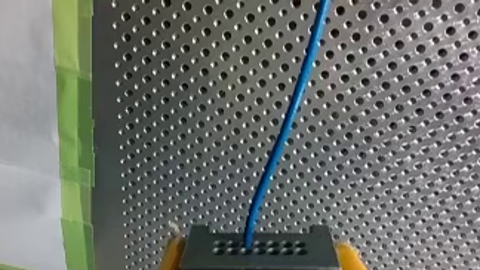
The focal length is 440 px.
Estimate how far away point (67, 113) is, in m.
0.509
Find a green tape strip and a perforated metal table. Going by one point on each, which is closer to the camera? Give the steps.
Green tape strip: pixel (74, 149), depth ≈ 53.7 cm
Perforated metal table: pixel (418, 112), depth ≈ 45.1 cm
Compare the depths: 45.1 < 53.7
Closer to the camera: perforated metal table
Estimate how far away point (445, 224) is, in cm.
52.2
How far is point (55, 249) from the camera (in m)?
0.651
